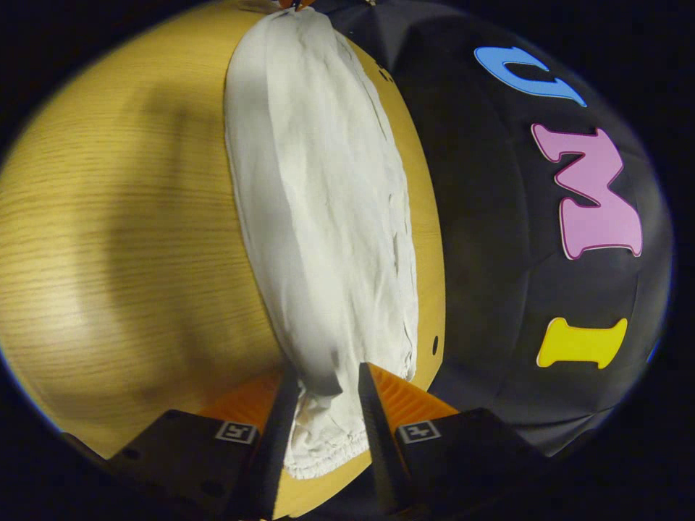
depth of the point at 396,407 (cm) ... 8.0
measured depth of the point at 308,124 (cm) ... 15.6
the point at 376,193 ↔ the point at 396,407 distance (cm) ... 22.3
the point at 376,193 depth (cm) ... 24.1
the point at 147,345 / the point at 132,252 distance (cm) ... 4.7
farthest of the point at 198,223 and the point at 174,357 ... point at 198,223
lens-to-point at 132,252 distance (cm) ... 6.7
the point at 198,223 → the point at 174,357 length (cm) ... 7.5
